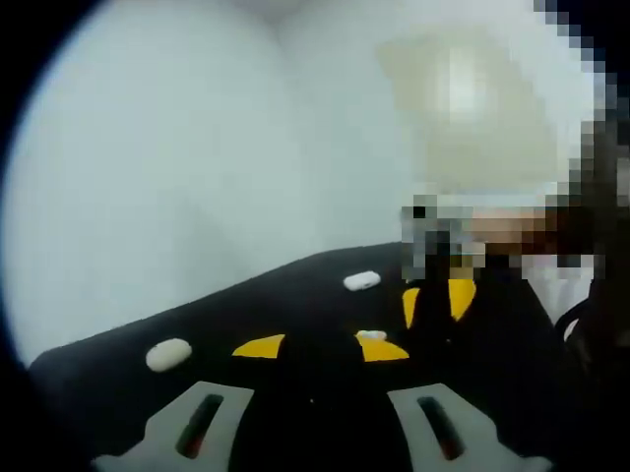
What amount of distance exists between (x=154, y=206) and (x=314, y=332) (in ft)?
1.622

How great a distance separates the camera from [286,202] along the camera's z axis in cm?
79.3

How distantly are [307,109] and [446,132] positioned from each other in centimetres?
58.2

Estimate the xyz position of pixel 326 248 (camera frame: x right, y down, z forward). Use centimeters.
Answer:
(2.4, 2.7, 90.8)

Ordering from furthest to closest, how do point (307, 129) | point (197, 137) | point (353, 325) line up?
point (307, 129), point (197, 137), point (353, 325)

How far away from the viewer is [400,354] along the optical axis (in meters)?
0.078

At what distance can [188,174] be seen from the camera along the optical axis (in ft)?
1.575

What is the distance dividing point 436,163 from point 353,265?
0.471m

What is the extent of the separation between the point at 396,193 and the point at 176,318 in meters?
0.764

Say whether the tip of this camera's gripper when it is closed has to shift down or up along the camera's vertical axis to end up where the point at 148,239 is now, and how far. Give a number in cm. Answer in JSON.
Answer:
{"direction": "up", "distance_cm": 5.7}

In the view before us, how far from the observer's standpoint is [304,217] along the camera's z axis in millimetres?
866

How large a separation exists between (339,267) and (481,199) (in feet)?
1.818

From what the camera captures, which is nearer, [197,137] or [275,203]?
[197,137]

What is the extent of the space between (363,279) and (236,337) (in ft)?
0.705

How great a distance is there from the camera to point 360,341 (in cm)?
9.9

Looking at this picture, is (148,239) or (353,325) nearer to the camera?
(353,325)

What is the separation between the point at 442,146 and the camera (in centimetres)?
57.4

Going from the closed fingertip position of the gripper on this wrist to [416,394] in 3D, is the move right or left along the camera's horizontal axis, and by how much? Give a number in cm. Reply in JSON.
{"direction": "right", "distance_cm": 3.4}

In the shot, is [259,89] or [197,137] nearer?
[197,137]

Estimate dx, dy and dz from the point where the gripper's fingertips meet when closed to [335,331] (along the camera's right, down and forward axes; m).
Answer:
(0.018, 0.048, 0.089)

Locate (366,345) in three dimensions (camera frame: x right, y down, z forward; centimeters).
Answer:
(2.3, 5.1, 9.2)

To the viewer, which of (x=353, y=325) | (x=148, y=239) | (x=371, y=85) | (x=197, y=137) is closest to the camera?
(x=353, y=325)

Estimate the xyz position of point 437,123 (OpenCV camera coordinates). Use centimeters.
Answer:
(40.8, -41.5, 55.6)

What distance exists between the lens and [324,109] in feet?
2.461

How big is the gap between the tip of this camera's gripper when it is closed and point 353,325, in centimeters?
10.9

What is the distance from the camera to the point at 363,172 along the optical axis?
75.0cm

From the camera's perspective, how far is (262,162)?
2.285 feet
